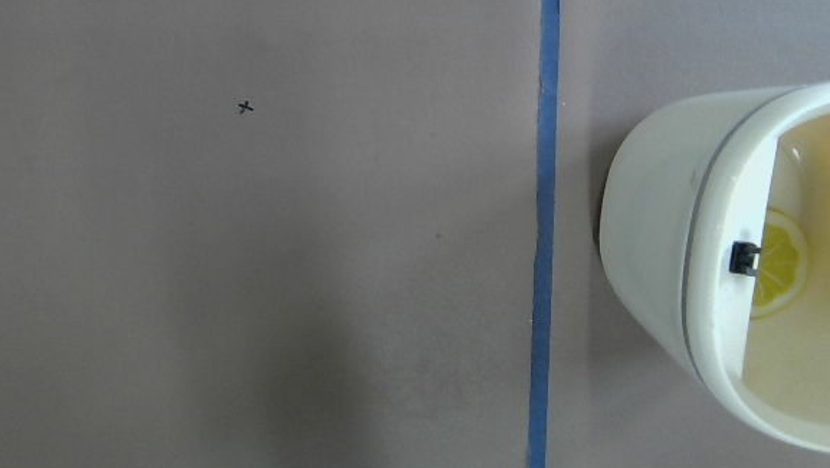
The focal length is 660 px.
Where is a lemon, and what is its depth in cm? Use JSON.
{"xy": [783, 259], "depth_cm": 36.2}
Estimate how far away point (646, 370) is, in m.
0.375
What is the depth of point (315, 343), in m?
0.378
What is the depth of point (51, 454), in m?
0.385
